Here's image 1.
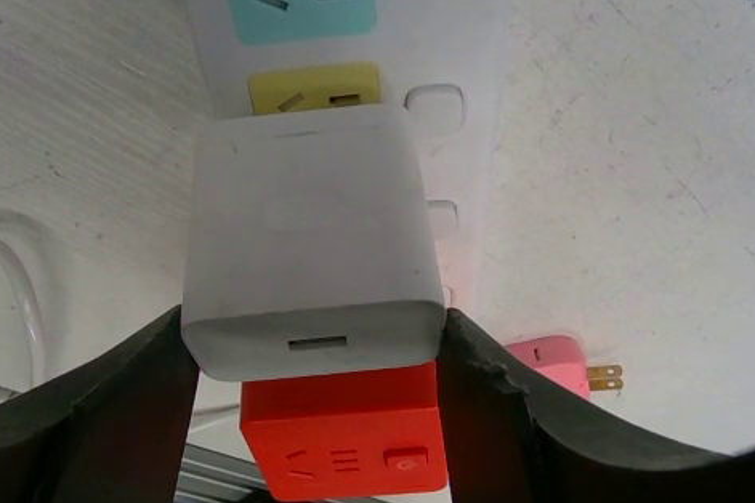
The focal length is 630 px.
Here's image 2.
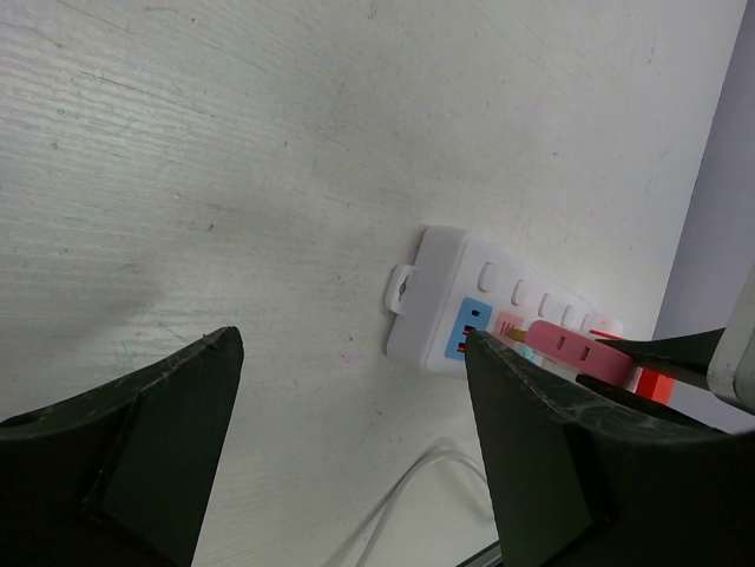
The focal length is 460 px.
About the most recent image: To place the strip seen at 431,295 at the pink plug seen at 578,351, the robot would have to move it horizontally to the right in the image.
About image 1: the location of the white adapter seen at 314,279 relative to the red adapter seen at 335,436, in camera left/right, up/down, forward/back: 0.3 centimetres left, 4.8 centimetres up and 5.5 centimetres back
